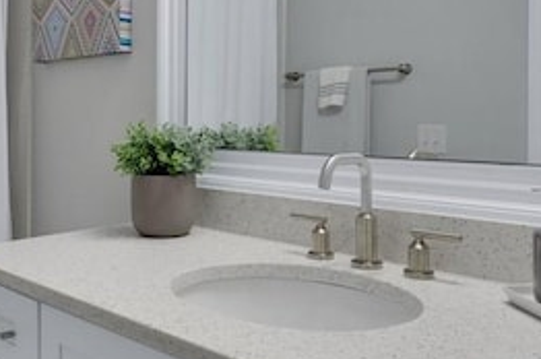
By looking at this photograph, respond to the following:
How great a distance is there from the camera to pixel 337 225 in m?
1.22

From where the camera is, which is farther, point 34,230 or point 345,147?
point 34,230

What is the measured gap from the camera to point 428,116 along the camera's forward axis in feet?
3.77

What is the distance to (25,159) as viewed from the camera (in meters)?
1.94

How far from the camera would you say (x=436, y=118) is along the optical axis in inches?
44.9

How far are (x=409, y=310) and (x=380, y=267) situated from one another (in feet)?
0.49

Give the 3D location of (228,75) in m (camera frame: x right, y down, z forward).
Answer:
(-0.11, -0.26, 1.46)

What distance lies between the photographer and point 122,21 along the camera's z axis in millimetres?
1561

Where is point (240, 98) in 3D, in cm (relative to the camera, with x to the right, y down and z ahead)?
(-8, -20, 144)

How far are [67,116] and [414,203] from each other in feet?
3.68

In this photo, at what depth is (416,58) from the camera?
115cm

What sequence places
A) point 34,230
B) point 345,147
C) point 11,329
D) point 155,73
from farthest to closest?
point 34,230 > point 155,73 > point 345,147 > point 11,329

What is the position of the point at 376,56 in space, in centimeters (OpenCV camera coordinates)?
(20, -25, 121)

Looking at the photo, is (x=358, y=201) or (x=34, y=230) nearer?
(x=358, y=201)

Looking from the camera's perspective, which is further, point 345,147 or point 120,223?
point 120,223

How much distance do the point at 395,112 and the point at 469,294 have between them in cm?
38

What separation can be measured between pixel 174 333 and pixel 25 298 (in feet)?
1.26

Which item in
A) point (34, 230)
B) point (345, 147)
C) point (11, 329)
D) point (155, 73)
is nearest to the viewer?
point (11, 329)

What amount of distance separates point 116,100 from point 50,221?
501mm

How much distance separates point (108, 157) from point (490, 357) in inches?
47.5

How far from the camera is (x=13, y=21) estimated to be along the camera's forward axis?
1970 mm

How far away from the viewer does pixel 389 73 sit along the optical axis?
119 cm

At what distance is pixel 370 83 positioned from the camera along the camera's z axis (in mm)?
1217
